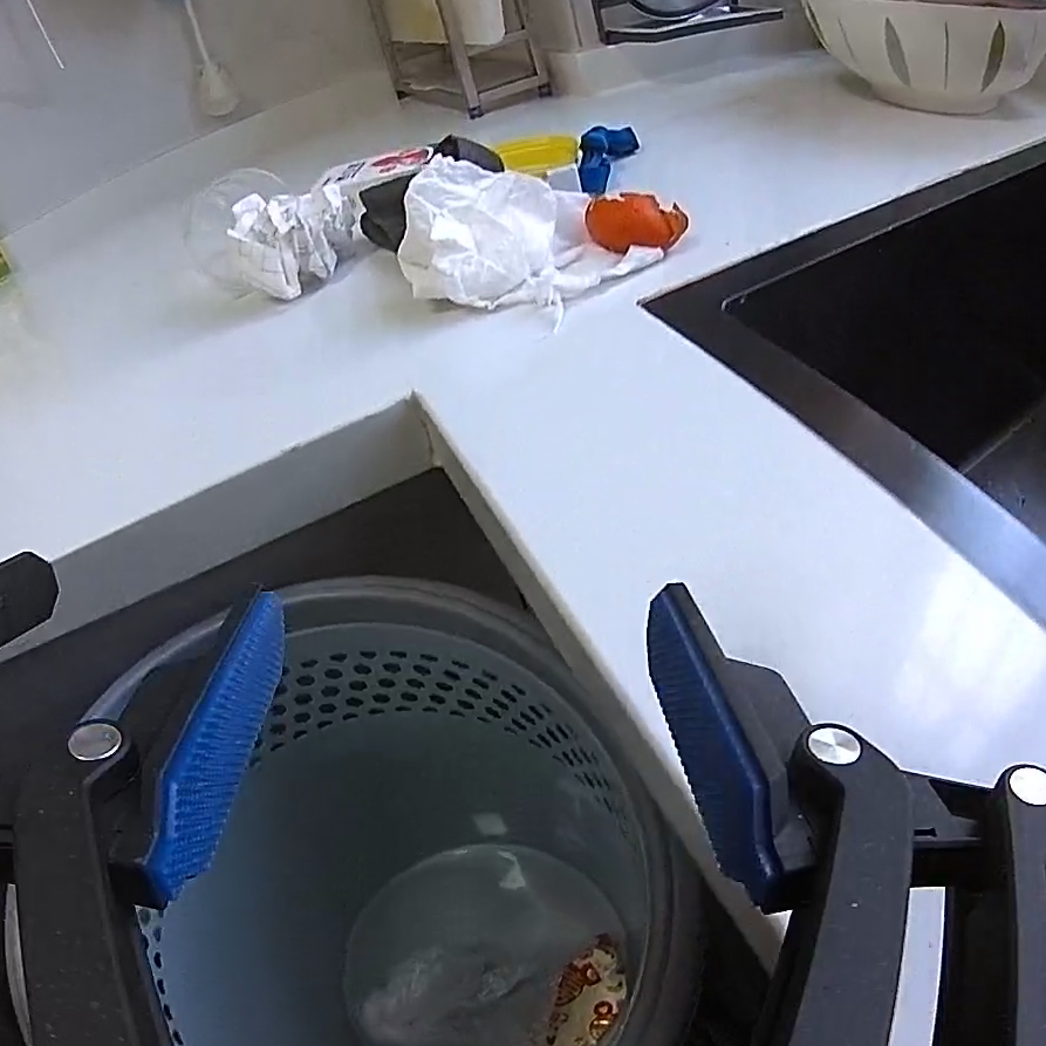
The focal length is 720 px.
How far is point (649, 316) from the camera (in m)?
0.271
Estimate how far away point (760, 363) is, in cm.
23.2
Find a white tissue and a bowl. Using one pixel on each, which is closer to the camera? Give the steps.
White tissue: pixel (490, 240), depth ≈ 30.0 cm
Bowl: pixel (925, 55), depth ≈ 34.0 cm
Compare the depths: 30.0 < 34.0
Closer to the camera: white tissue
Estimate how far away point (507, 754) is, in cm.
32.4
